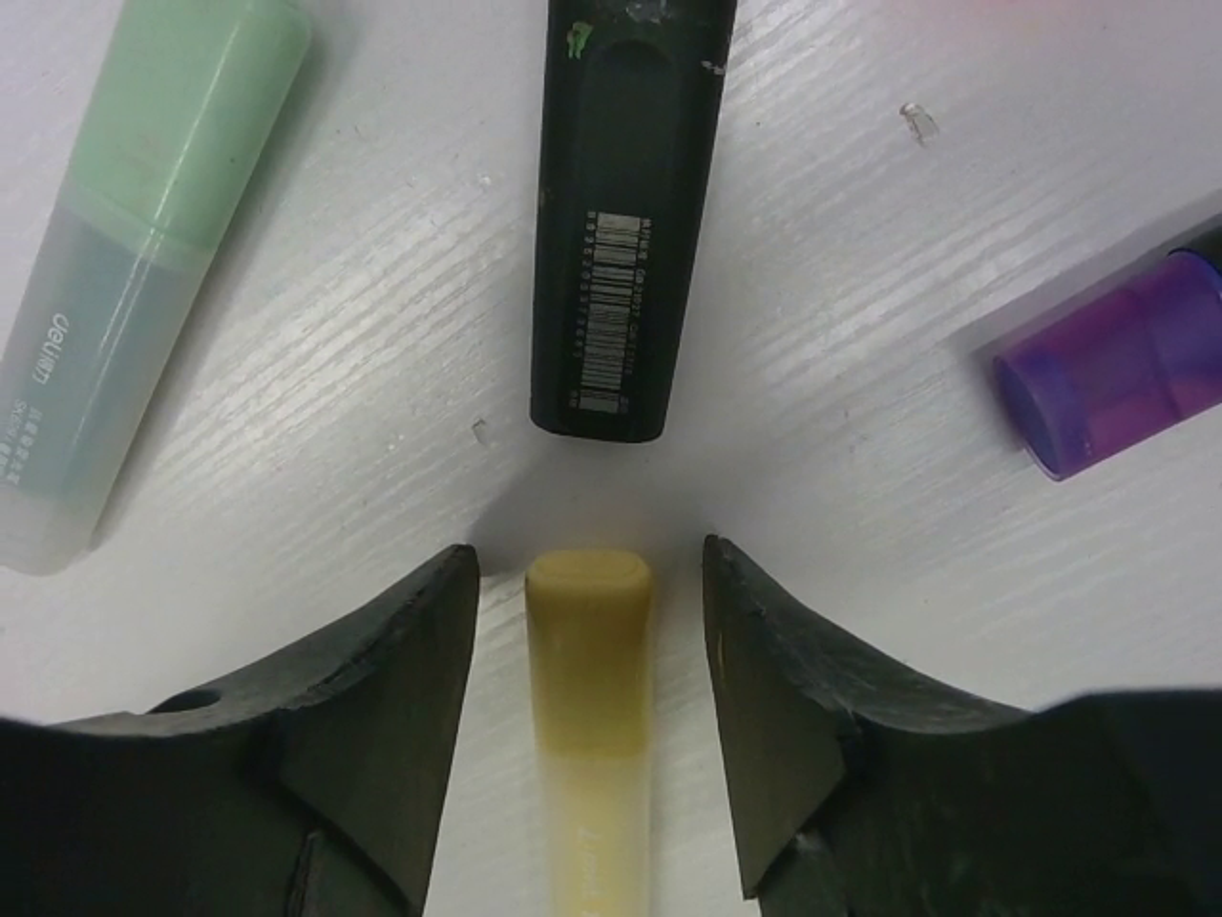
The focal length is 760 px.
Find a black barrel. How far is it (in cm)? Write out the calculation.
Pixel: (625, 211)
Opposite edges: (536, 214), (700, 223)
Size in pixels = sqrt((700 - 536)^2 + (223 - 214)^2) = 164 px
Real size: about 2.6 cm
Distance from the camera = focal length * real size / size in pixels = 760 * 2.6 / 164 = 12.0 cm
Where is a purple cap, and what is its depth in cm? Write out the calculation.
Pixel: (1127, 362)
Opposite edges: (1090, 302), (1162, 431)
Size in pixels = sqrt((1162 - 1090)^2 + (431 - 302)^2) = 148 px
Real size: about 2.4 cm
Distance from the camera = focal length * real size / size in pixels = 760 * 2.4 / 148 = 12.3 cm
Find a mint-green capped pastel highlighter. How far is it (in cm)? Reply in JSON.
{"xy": [199, 106], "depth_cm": 10.9}
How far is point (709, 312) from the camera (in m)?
0.13
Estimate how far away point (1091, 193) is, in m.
0.12
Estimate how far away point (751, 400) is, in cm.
13.6
